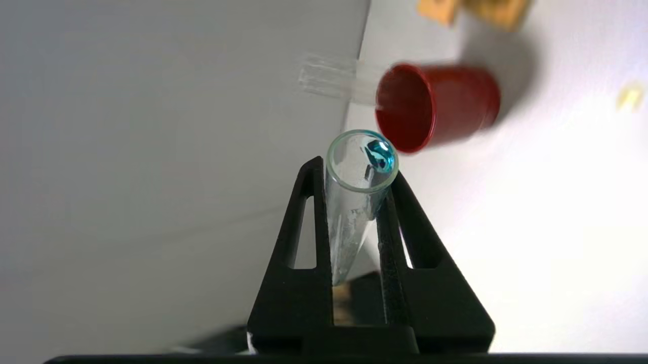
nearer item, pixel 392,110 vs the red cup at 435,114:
red cup at 435,114
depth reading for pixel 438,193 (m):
0.401
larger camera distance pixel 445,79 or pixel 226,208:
pixel 226,208
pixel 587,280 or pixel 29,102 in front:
pixel 587,280
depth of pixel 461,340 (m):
0.065
